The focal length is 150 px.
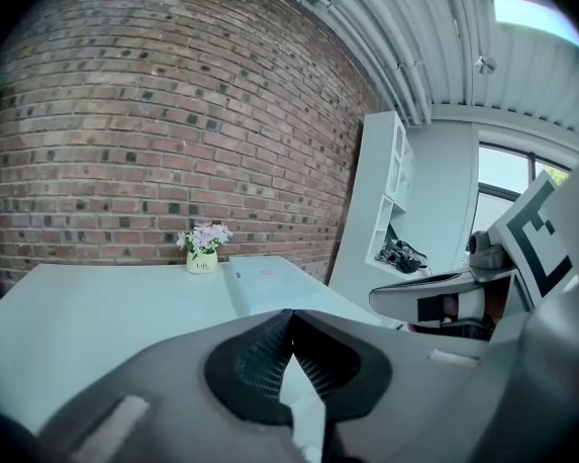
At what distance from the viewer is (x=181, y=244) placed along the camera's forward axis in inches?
18.55

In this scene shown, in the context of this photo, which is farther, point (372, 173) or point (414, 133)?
point (414, 133)

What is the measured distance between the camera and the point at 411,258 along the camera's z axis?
0.94m

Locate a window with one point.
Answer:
(505, 182)

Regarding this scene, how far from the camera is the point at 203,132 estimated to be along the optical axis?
491 millimetres

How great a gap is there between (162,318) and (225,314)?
6.60 inches

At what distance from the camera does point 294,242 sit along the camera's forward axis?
954 mm

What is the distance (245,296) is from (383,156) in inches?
47.38

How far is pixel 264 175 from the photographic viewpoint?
0.71 metres

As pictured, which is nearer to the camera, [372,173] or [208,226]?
[208,226]

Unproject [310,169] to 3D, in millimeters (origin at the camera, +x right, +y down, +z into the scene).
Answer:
(127, -375, 880)

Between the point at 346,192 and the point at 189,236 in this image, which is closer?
the point at 189,236

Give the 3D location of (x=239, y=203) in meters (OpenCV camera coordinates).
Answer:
(-0.225, -0.128, 0.671)

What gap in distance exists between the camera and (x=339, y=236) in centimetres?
127.1

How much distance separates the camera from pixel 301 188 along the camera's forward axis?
87.6cm

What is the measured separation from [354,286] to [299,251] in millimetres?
531

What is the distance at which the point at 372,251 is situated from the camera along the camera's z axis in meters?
1.17

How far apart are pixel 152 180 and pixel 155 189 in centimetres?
3.5
